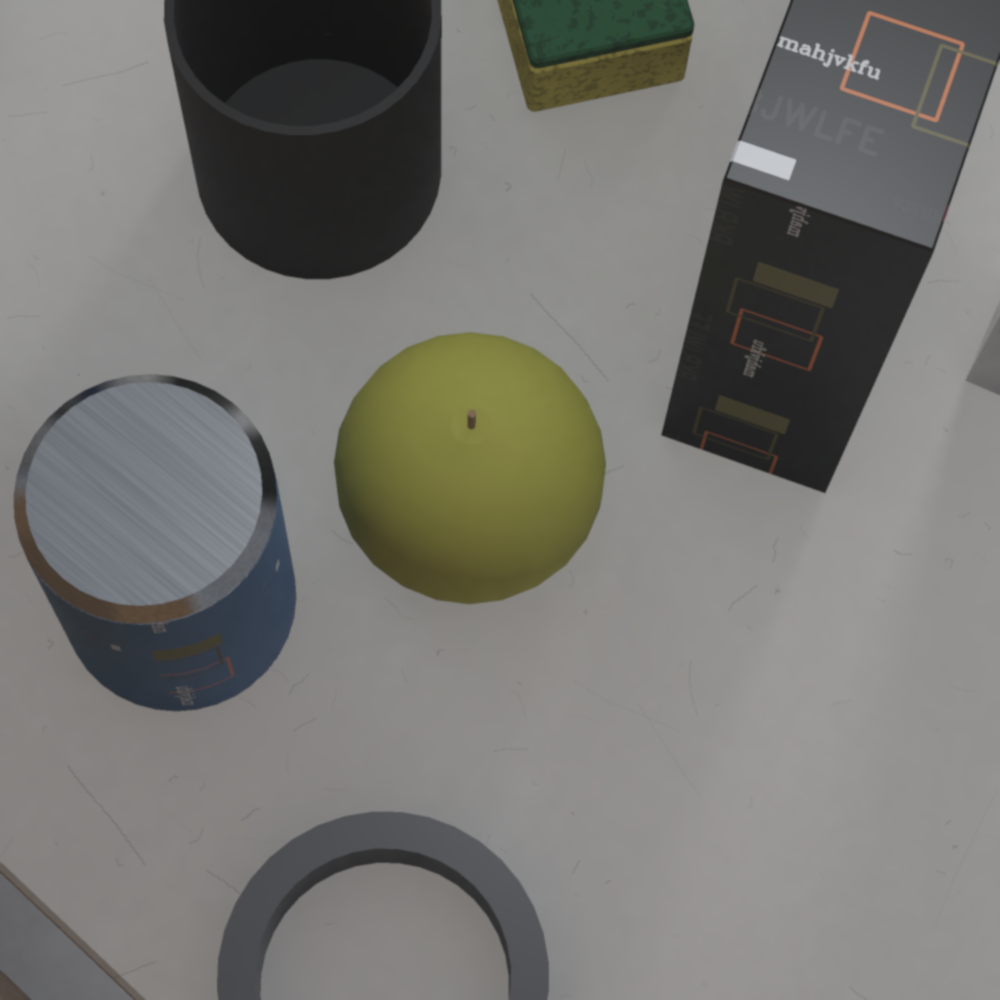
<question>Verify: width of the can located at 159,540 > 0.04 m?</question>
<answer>yep</answer>
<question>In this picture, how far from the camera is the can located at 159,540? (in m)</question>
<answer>Depth: 0.710 m.</answer>
